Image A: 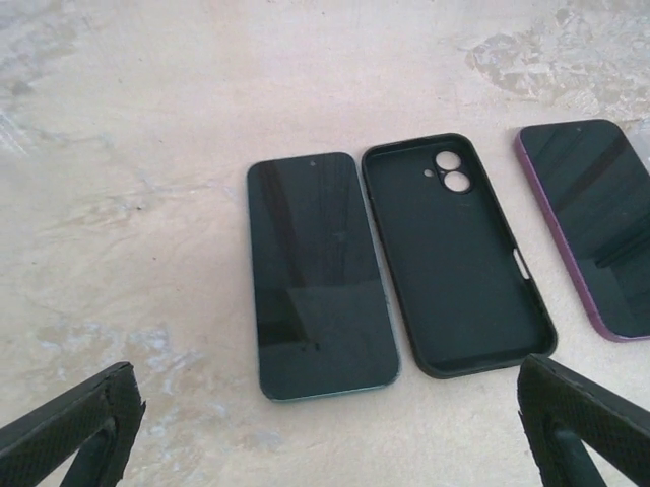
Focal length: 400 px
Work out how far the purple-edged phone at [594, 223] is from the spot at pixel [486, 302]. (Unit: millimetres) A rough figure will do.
86 mm

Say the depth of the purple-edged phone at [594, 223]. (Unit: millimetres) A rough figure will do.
231 mm

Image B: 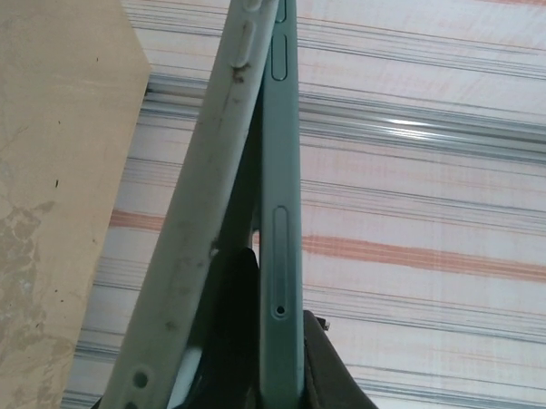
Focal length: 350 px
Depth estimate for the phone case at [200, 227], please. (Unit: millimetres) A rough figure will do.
62 mm

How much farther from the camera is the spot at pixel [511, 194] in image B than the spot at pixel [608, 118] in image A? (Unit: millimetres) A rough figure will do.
393 mm

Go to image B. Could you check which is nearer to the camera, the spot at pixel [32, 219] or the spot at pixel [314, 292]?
The spot at pixel [32, 219]

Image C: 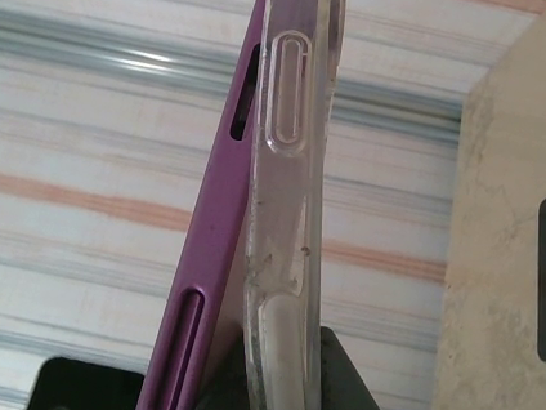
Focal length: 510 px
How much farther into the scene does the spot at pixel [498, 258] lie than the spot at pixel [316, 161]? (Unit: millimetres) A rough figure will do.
495 mm

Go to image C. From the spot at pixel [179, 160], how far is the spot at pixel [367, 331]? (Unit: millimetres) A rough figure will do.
398 mm

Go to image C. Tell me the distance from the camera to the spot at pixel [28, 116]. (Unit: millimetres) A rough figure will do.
831 mm

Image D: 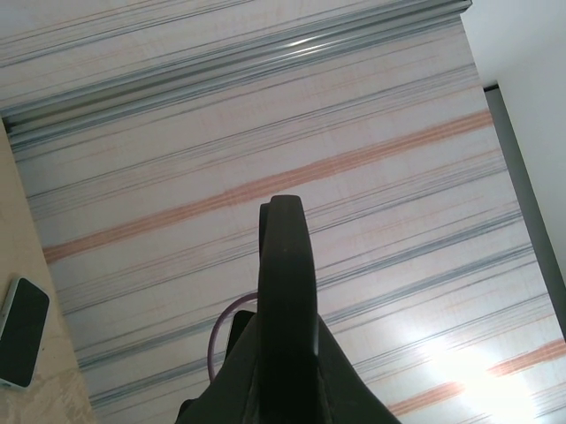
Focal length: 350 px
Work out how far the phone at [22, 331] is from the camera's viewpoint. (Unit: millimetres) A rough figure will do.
482 mm

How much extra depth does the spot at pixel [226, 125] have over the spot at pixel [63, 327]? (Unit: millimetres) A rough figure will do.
110 mm

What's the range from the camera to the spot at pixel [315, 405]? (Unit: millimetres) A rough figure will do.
69 mm

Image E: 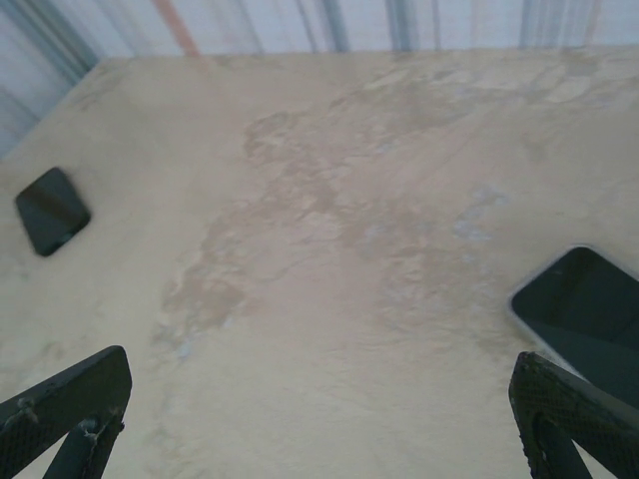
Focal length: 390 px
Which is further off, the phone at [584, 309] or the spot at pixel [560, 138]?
The spot at pixel [560, 138]

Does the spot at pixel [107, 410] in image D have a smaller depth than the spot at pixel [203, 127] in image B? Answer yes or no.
No

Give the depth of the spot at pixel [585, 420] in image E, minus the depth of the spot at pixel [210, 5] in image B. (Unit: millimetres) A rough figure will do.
-431 mm

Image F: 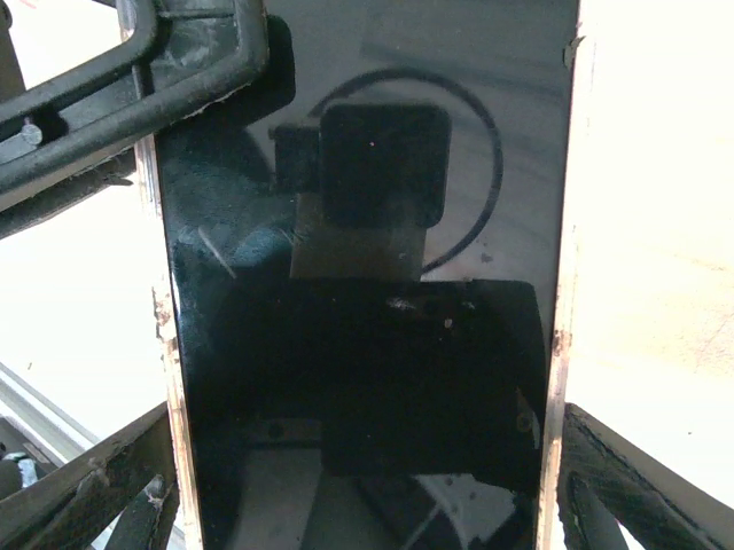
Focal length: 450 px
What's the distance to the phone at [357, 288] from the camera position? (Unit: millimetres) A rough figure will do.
79 mm

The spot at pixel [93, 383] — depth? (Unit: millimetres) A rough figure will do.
376 mm

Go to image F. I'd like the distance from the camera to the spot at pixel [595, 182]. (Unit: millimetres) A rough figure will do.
185 mm

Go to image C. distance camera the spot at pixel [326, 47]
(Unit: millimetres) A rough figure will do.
74 mm

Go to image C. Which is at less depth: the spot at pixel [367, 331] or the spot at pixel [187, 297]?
The spot at pixel [187, 297]

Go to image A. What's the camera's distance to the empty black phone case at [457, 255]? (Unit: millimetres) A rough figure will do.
227 mm

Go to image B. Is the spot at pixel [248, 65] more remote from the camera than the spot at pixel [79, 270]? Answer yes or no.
No

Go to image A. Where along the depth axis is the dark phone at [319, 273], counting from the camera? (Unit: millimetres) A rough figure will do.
218 mm

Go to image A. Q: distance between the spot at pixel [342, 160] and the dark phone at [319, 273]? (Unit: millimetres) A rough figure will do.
80 mm

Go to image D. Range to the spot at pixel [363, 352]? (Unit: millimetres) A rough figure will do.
709 mm

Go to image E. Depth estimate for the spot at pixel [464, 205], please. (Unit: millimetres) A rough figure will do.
321 mm

